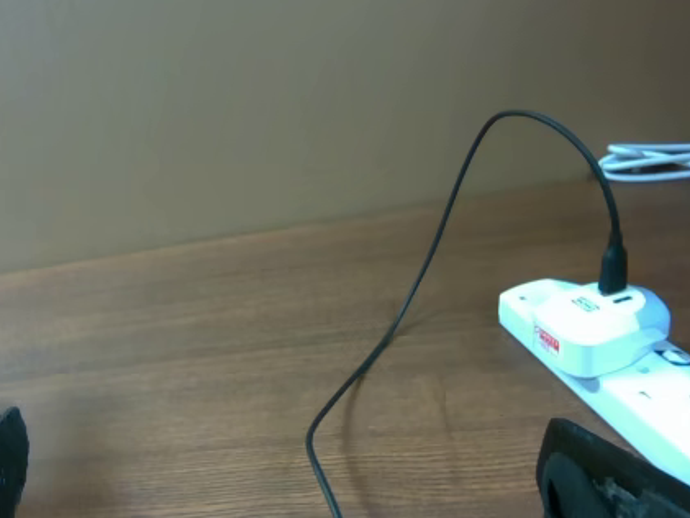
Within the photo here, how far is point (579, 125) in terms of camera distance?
1.979 feet

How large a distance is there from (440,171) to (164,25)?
33.5cm

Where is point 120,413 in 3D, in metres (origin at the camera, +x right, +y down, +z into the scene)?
(-0.164, 0.113, 0.374)

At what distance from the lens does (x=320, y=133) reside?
58.5 centimetres

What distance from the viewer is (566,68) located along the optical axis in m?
0.575

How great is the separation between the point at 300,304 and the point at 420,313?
0.346 feet

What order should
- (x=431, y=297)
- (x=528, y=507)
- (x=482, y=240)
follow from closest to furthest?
1. (x=528, y=507)
2. (x=431, y=297)
3. (x=482, y=240)

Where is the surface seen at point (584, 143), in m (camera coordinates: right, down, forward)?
(0.260, -0.127, 0.612)

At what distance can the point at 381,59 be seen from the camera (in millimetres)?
556

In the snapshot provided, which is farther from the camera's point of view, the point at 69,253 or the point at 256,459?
the point at 69,253

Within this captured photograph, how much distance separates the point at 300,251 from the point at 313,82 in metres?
0.180

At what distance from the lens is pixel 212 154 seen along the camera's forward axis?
1.920ft

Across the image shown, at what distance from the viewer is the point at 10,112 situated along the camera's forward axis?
54.4 centimetres

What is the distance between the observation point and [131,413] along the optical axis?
37.2 cm

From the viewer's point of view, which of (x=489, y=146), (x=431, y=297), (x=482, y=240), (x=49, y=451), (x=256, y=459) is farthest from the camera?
(x=489, y=146)

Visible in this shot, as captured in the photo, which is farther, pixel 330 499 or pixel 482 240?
pixel 482 240

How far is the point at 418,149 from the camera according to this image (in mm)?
601

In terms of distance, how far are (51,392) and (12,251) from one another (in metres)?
0.304

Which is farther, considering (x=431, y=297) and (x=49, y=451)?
(x=431, y=297)

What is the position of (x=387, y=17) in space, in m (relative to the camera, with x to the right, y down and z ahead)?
(0.042, -0.244, 0.538)

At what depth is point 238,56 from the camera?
541 millimetres

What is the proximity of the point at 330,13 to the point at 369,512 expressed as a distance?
45.3 cm

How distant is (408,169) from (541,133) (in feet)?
0.480
